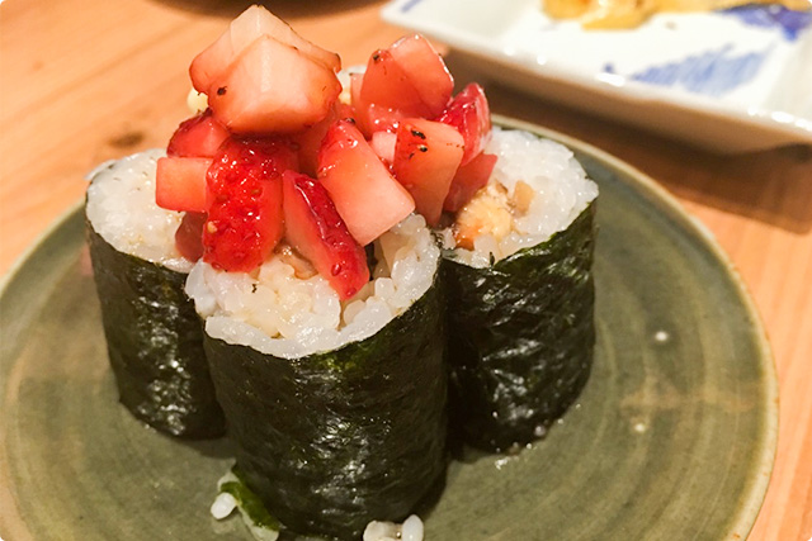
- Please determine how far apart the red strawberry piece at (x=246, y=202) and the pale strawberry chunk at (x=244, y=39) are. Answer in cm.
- 2.1 cm.
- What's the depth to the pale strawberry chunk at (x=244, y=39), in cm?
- 15.8 cm.
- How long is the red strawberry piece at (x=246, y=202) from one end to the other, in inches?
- 0.7 in.
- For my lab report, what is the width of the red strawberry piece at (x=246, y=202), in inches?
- 0.4 in.
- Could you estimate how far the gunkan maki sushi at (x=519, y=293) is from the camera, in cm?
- 17.0 cm.
